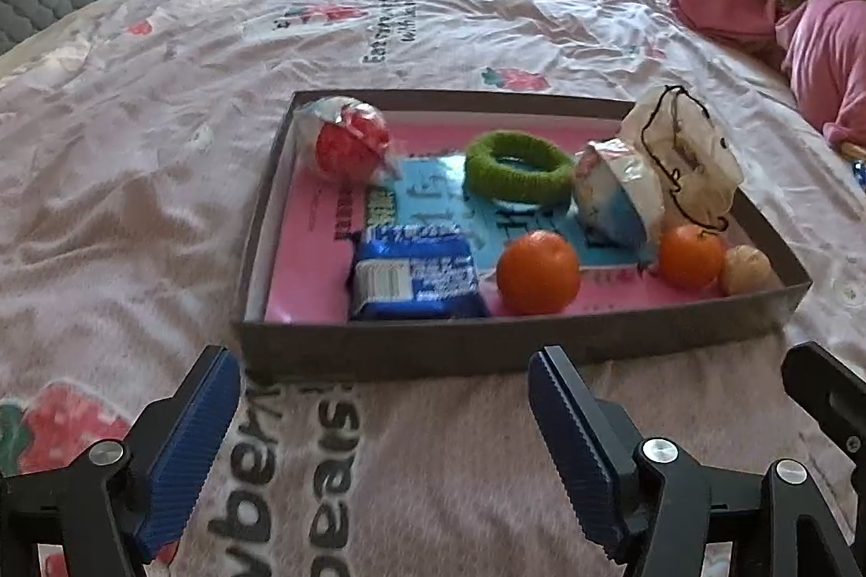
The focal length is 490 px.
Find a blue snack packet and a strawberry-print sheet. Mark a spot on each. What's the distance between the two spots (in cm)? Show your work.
Blue snack packet: pixel (411, 273), depth ≈ 20.8 cm
Strawberry-print sheet: pixel (22, 266), depth ≈ 22.3 cm
Difference in the image plane ≈ 22.2 cm
Depth difference = 22.3 − 20.8 = 1.5 cm
Total distance = √(difference in the image plane² + depth difference²) = √(22.2² + 1.5²) = 22.3 cm
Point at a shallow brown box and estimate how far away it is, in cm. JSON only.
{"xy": [358, 351], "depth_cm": 18.4}
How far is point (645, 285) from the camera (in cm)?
23.7
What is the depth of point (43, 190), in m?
0.276
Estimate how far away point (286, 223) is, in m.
0.271
